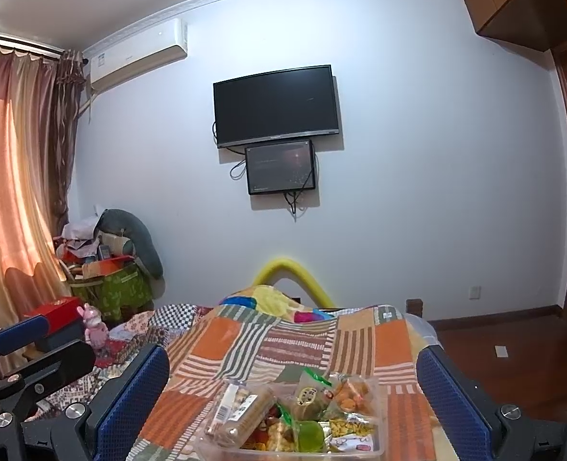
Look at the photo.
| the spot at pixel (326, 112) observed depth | 1.59 m |
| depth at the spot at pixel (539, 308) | 1.53 m |
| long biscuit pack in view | YES |
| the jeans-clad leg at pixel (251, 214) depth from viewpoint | can't see any jeans-clad leg |
